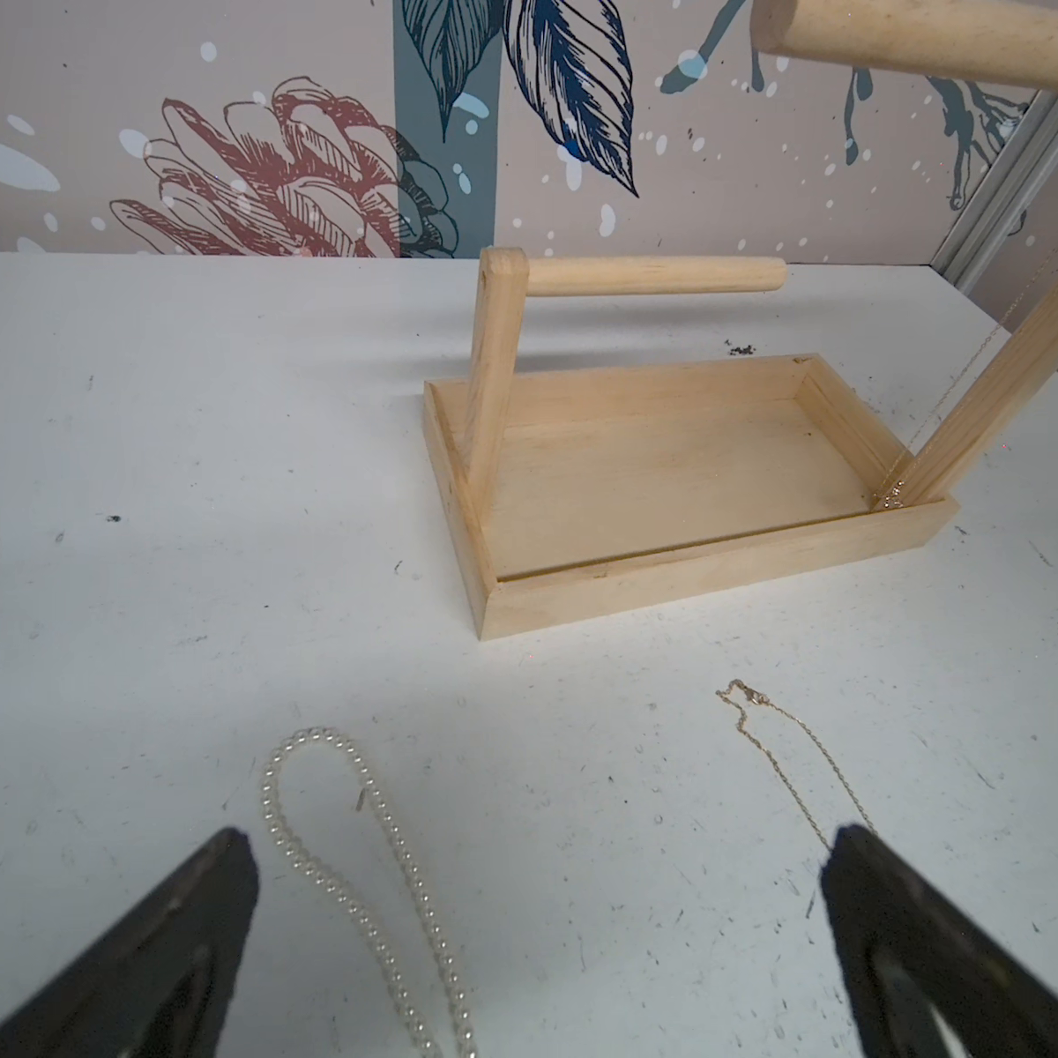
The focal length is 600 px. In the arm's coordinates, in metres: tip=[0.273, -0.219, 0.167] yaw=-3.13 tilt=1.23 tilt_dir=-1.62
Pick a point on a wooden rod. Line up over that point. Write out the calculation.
Wooden rod: pixel (561, 277)
Where the gripper would land: (457, 997)
Offset right in the picture: about 0.011 m
Offset up in the picture: about 0.202 m
Picture right, in the arm's axes = (cos(yaw), sin(yaw)) = (cos(-3.13), sin(-3.13)) = (-1.000, -0.012)
Picture up, in the arm's axes = (-sin(yaw), cos(yaw)) = (0.012, -1.000)
Move = offset right * picture right + offset up * picture up = 0.011 * (-1.000, -0.012) + 0.202 * (0.012, -1.000) = (-0.009, -0.202) m
New position = tip + move = (0.273, -0.219) + (-0.009, -0.202) = (0.264, -0.421) m
Length of the move = sqrt((-0.009)^2 + (-0.202)^2) = 0.202 m
Lined up before moving (within 0.02 m)? 0.202 >= 0.02, so no
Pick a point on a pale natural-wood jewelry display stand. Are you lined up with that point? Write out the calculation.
Pale natural-wood jewelry display stand: pixel (631, 487)
Where the gripper would land: (457, 997)
Offset right in the picture: about 0.088 m
Offset up in the picture: about 0.245 m
Picture right, in the arm's axes = (cos(yaw), sin(yaw)) = (cos(-3.13), sin(-3.13)) = (-1.000, -0.012)
Picture up, in the arm's axes = (-sin(yaw), cos(yaw)) = (0.012, -1.000)
Move = offset right * picture right + offset up * picture up = 0.088 * (-1.000, -0.012) + 0.245 * (0.012, -1.000) = (-0.085, -0.246) m
New position = tip + move = (0.273, -0.219) + (-0.085, -0.246) = (0.188, -0.465) m
Length of the move = sqrt((-0.085)^2 + (-0.246)^2) = 0.260 m
Lined up (within 0.02 m)? 0.260 >= 0.02, so no
